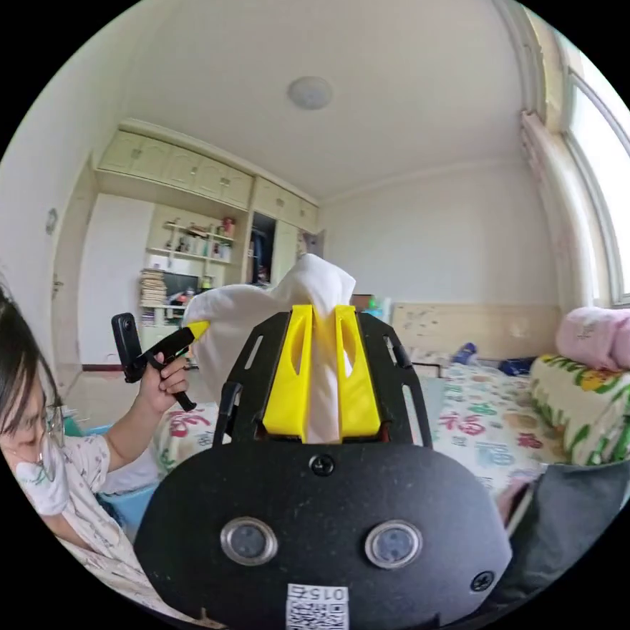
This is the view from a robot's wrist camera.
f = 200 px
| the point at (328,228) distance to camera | 4.07 meters |
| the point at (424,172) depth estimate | 2.68 meters |
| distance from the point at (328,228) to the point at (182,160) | 3.08 meters |
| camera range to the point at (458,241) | 2.43 meters |
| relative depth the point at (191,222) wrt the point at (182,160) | 0.84 meters |
